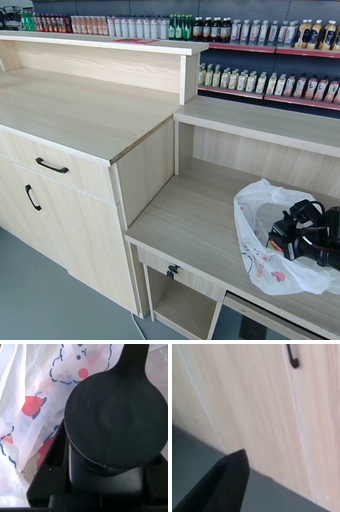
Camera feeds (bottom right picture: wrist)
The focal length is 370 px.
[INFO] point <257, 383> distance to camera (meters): 0.907
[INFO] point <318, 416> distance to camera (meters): 0.821
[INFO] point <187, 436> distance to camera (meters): 1.502
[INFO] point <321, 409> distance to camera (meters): 0.796
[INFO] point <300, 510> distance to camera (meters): 1.152
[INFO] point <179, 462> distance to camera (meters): 1.420
